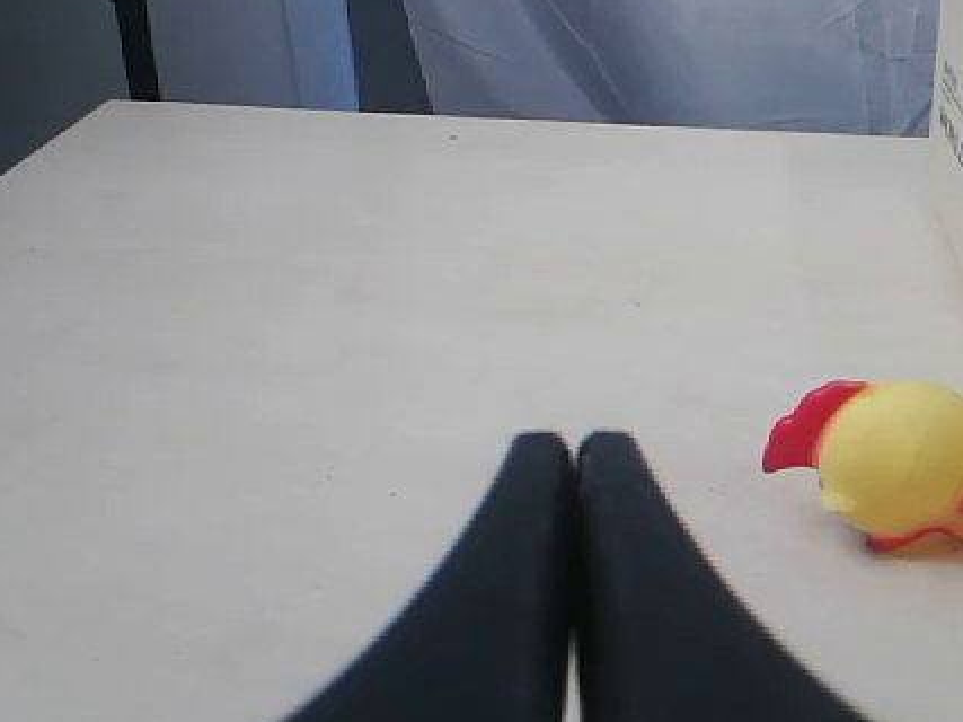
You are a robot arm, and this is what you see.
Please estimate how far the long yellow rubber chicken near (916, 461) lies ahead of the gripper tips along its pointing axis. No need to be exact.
about 20cm

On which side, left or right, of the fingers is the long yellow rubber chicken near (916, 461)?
right

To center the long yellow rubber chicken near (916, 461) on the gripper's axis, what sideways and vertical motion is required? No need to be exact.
right 11cm, down 12cm

